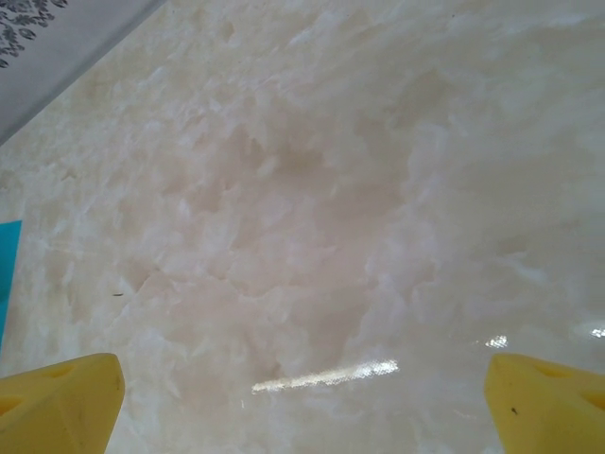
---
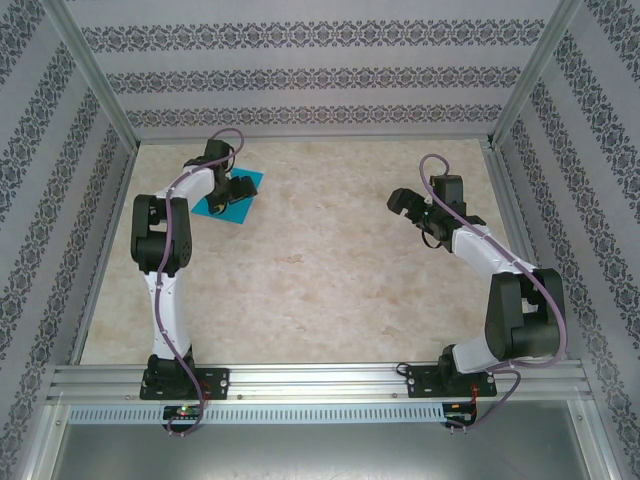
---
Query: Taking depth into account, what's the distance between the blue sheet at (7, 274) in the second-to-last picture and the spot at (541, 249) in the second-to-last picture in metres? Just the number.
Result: 0.485
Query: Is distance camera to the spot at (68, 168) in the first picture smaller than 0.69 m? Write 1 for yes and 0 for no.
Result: 1
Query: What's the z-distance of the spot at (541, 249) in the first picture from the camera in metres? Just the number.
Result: 0.165
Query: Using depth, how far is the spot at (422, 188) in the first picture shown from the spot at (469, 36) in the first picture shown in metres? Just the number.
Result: 0.087
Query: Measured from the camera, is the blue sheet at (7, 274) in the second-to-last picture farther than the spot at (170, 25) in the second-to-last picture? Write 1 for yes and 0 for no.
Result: 1
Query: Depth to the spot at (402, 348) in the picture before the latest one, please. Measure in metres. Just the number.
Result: 0.186
